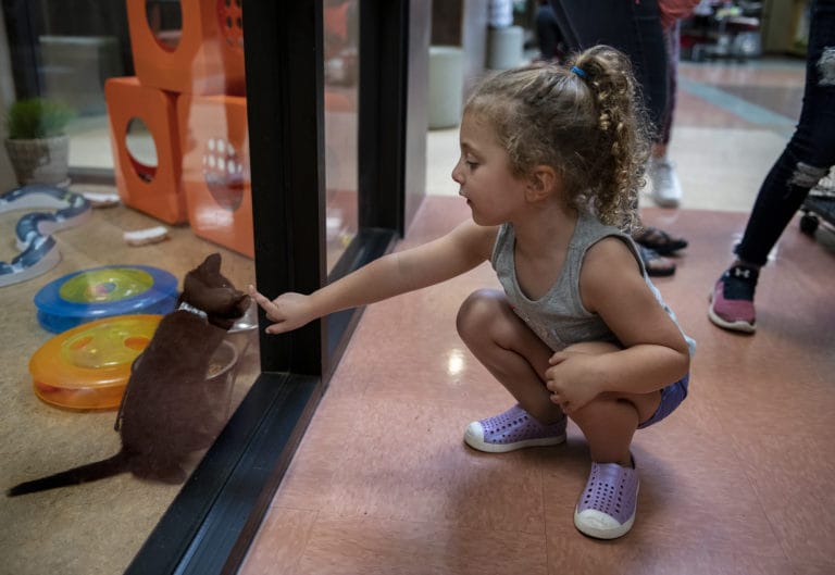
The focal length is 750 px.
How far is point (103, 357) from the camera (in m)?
1.219
